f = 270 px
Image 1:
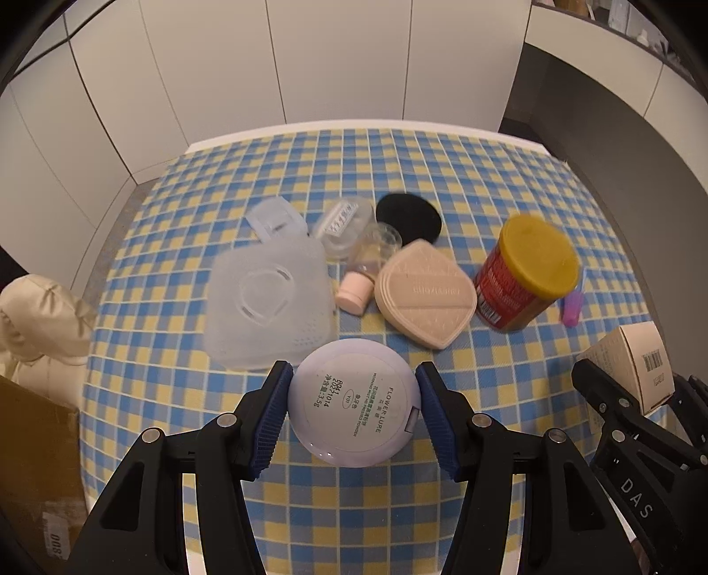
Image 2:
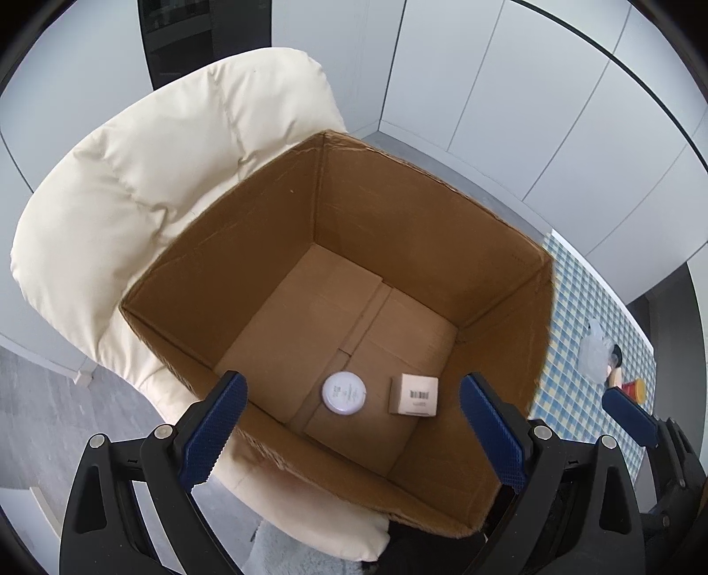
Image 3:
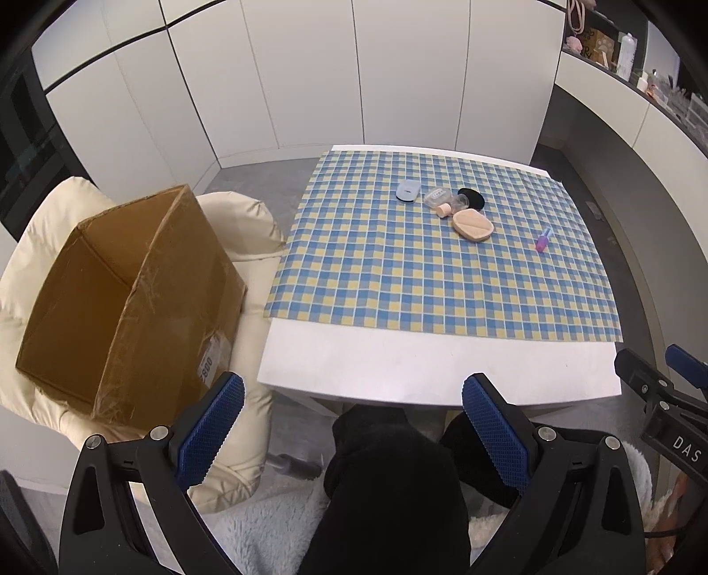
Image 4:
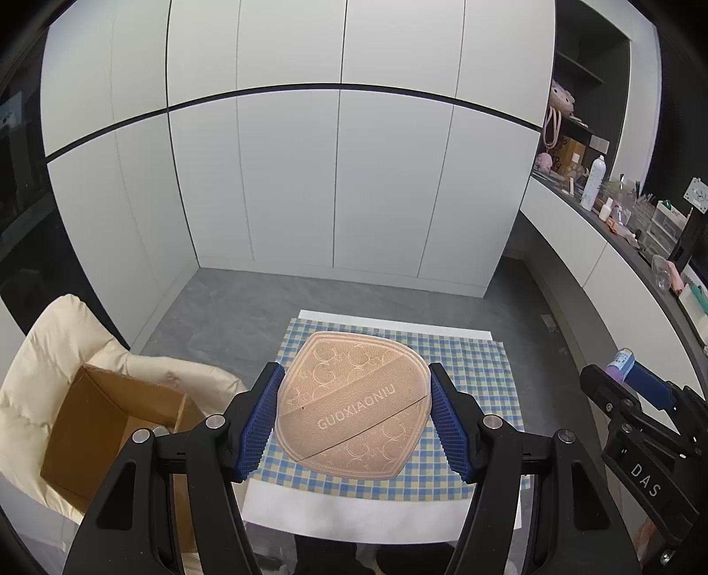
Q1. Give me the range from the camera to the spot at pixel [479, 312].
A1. Maybe 144 cm.

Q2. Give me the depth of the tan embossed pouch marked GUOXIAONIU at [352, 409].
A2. Looks like 10 cm.

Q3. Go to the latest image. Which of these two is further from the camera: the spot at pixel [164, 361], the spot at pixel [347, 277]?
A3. The spot at pixel [347, 277], I'd say.

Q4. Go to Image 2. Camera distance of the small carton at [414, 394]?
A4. 32 cm from the camera.

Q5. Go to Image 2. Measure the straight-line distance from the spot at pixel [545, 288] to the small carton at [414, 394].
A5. About 20 cm.

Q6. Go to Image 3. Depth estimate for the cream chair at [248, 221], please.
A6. 42 cm from the camera.

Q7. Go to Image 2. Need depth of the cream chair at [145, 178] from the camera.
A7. About 22 cm from the camera.

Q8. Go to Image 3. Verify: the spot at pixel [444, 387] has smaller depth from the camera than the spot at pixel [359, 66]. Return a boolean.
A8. true

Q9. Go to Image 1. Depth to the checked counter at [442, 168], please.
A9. Maybe 26 cm.

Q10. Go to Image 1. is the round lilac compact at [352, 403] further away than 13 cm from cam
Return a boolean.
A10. false

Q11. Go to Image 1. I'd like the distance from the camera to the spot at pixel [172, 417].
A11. 15 cm, roughly.

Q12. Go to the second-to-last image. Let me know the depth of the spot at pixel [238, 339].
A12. Looks like 40 cm.

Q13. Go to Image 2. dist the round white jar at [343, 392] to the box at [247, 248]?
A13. Straight line: 21 cm.

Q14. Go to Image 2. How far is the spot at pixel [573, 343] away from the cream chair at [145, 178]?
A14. Best guess: 71 cm.

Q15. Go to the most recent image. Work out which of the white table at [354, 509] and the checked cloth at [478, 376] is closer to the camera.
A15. It looks like the white table is nearer.

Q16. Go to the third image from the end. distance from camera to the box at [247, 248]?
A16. It's roughly 28 cm from the lens.

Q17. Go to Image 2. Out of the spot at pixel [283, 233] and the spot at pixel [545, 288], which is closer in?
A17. That would be the spot at pixel [545, 288].

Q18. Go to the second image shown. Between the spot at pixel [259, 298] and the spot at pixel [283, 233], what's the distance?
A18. Best guess: 10 cm.

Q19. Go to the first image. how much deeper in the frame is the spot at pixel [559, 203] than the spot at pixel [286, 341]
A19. My estimate is 7 cm.

